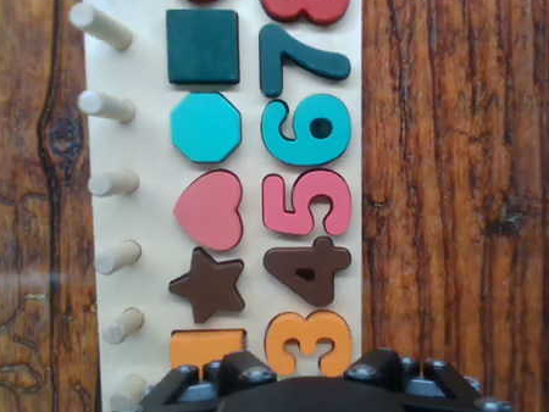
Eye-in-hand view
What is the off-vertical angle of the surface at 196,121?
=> Around 89 degrees.
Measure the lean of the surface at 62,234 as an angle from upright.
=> Around 90 degrees.
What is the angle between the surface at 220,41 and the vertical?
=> Around 88 degrees.
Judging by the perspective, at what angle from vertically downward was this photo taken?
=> Around 7 degrees.
